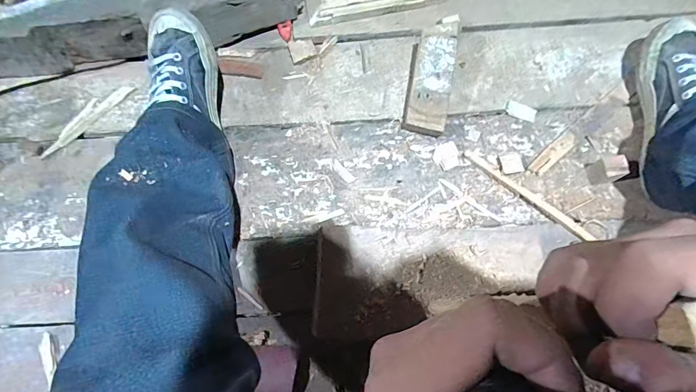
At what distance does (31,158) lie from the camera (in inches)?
23.25

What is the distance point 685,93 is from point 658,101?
37 millimetres

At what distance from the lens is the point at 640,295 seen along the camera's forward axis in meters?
0.141

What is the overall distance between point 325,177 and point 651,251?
18.59 inches

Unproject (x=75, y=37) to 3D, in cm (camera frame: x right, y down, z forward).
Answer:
(-40.1, -23.2, 57.0)

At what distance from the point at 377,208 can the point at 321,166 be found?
10.5 cm

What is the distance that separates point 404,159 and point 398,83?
0.131 metres

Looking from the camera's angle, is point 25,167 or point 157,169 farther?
point 25,167

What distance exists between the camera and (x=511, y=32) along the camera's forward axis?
647mm

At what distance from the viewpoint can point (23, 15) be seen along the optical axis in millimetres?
537

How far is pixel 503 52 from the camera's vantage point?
0.635 m

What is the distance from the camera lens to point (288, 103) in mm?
622

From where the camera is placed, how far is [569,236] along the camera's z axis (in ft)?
1.774

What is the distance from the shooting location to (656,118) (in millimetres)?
546

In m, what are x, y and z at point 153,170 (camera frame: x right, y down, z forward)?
(-0.215, -0.028, 0.430)

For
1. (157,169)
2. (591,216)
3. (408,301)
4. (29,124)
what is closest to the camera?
(157,169)

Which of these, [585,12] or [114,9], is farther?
[585,12]

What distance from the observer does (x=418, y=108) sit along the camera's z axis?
569 mm

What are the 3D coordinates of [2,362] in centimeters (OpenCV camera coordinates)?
(-46.0, 22.1, 51.5)

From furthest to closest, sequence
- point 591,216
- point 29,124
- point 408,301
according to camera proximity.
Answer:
point 29,124 → point 591,216 → point 408,301

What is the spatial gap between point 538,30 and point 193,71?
54.5 centimetres

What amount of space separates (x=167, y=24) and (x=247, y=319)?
40.6 cm

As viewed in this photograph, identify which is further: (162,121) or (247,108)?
(247,108)
